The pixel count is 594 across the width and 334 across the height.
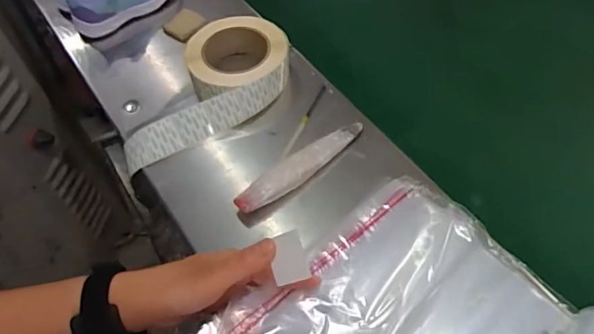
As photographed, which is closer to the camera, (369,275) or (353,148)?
(369,275)

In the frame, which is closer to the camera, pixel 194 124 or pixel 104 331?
pixel 104 331

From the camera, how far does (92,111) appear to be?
150.9 centimetres

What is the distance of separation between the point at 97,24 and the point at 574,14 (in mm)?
647

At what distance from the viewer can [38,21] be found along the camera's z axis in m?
1.589

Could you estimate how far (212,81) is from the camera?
0.560 m

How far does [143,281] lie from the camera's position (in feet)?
1.227

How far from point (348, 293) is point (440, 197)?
0.130m

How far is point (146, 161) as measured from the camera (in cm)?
53.9

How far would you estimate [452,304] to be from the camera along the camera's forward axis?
0.420m

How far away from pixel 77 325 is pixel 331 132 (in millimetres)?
312

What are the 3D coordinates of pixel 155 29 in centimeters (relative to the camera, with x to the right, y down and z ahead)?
(-20.1, -19.5, 69.5)

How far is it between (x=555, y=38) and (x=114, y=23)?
58.8 cm

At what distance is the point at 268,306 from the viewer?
410mm

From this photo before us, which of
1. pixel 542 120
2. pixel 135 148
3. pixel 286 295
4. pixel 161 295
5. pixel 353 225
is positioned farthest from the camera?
pixel 542 120

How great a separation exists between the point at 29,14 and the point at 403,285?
1618 mm

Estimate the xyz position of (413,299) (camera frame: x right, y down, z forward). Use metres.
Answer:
(0.100, 0.114, 0.422)

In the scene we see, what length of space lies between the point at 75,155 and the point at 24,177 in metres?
0.138

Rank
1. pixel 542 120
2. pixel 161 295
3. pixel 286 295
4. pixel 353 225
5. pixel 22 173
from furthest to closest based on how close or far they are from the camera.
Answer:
1. pixel 22 173
2. pixel 542 120
3. pixel 353 225
4. pixel 286 295
5. pixel 161 295

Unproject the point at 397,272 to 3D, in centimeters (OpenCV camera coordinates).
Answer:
(8.9, 9.3, 43.4)

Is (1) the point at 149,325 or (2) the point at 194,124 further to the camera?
(2) the point at 194,124

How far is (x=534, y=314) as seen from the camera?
0.413 m

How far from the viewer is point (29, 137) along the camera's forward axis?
855 millimetres
